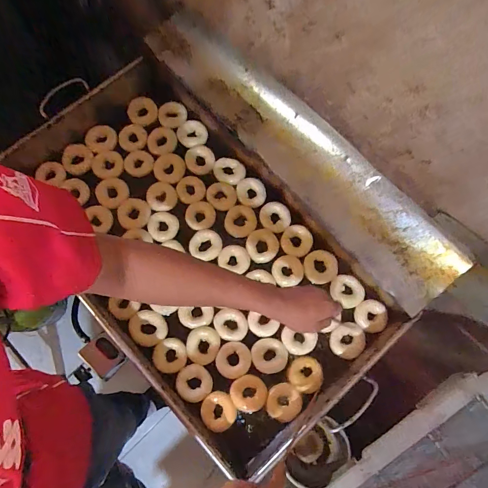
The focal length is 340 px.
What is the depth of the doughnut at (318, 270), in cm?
77.1
